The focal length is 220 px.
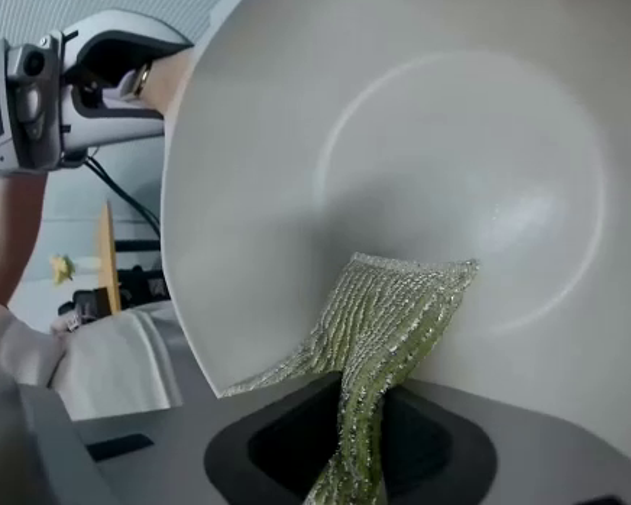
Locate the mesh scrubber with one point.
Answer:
[394,314]

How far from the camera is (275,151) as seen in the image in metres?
0.156

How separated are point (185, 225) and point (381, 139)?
5.35 inches

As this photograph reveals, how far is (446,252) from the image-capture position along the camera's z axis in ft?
0.360

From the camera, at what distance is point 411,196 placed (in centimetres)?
12.2

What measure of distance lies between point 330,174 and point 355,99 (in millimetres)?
58

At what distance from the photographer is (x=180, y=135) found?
0.124 metres

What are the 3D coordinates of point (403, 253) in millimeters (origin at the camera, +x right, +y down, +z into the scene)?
(52, 1, 123)

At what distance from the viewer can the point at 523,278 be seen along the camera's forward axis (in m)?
0.085

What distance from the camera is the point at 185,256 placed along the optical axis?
13.0 centimetres

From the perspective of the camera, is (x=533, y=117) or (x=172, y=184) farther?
(x=172, y=184)

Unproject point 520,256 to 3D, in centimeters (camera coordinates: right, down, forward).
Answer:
(10.8, 0.1, 8.6)

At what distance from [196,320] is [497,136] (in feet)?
0.665

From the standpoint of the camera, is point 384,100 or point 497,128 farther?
point 384,100

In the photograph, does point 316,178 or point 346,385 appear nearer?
point 346,385

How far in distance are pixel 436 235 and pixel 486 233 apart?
0.029 metres

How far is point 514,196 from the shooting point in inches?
3.41

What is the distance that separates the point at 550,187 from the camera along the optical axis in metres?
0.073
